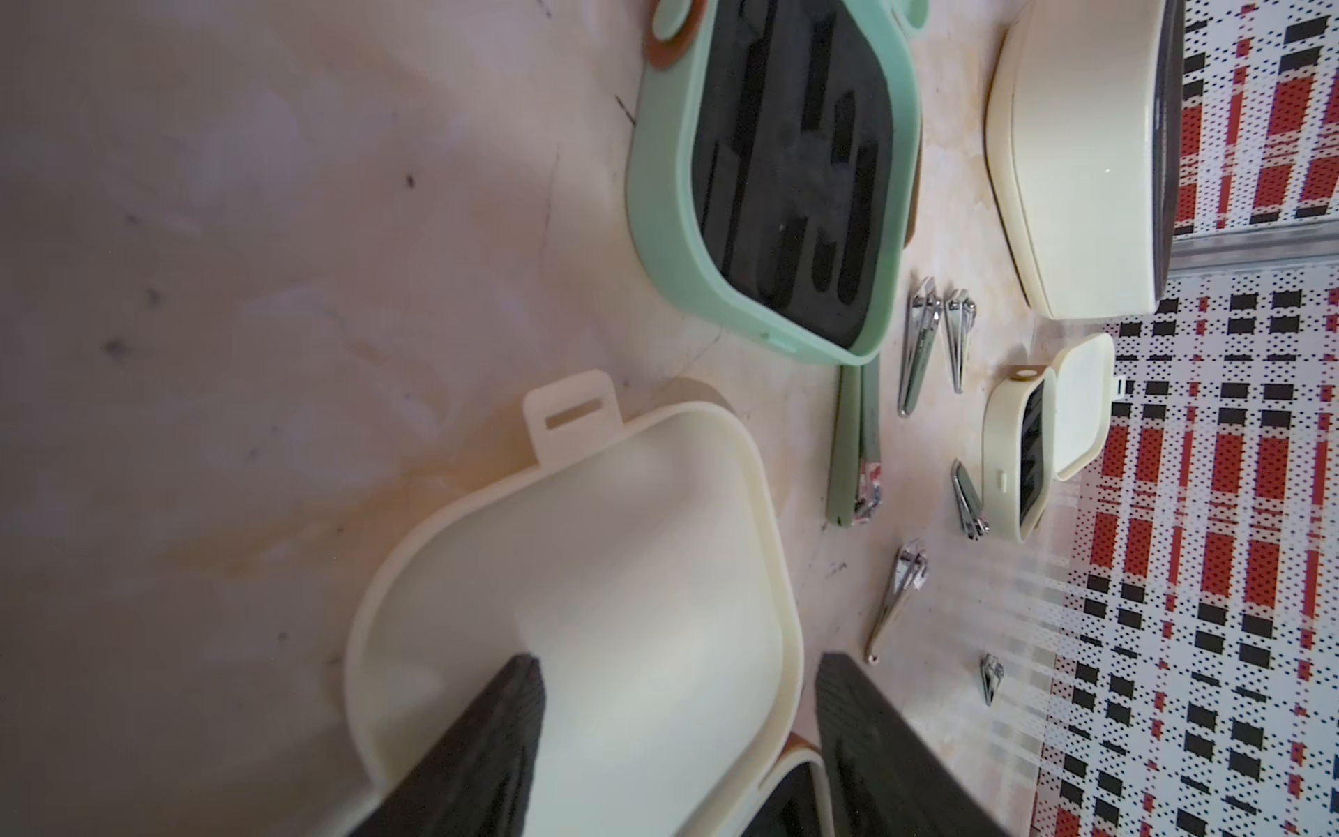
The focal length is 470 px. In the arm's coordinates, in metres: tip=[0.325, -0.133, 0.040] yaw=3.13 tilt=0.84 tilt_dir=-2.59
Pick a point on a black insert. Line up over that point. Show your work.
Black insert: at (792, 149)
Going straight down, the gripper lands at: (599, 630)
Gap right in the picture ~ 0.058 m
Gap up in the picture ~ 0.119 m
Picture right, in the arm's axes = (cos(yaw), sin(yaw)) = (cos(3.13), sin(3.13)) = (-1.000, 0.012)
Picture up, in the arm's axes = (-sin(yaw), cos(yaw)) = (-0.012, -1.000)
Move = gap right * picture right + gap up * picture up = 0.058 * (-1.000, 0.012) + 0.119 * (-0.012, -1.000) = (-0.059, -0.118) m
Goal = tip + move = (0.325, -0.133) + (-0.059, -0.118) = (0.266, -0.251) m
Length of the move = sqrt((-0.059)**2 + (-0.118)**2) = 0.132 m
Lined up already (within 0.02 m)? 0.132 >= 0.02, so no
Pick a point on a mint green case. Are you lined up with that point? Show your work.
Mint green case: at (662, 219)
Going straight down, the gripper lands at: (599, 630)
Gap right in the picture ~ 0.007 m
Gap up in the picture ~ 0.090 m
Picture right, in the arm's axes = (cos(yaw), sin(yaw)) = (cos(3.13), sin(3.13)) = (-1.000, 0.012)
Picture up, in the arm's axes = (-sin(yaw), cos(yaw)) = (-0.012, -1.000)
Move = gap right * picture right + gap up * picture up = 0.007 * (-1.000, 0.012) + 0.090 * (-0.012, -1.000) = (-0.008, -0.090) m
Goal = tip + move = (0.325, -0.133) + (-0.008, -0.090) = (0.317, -0.223) m
Length of the move = sqrt((-0.008)**2 + (-0.090)**2) = 0.090 m
Lined up (within 0.02 m)? 0.090 >= 0.02, so no
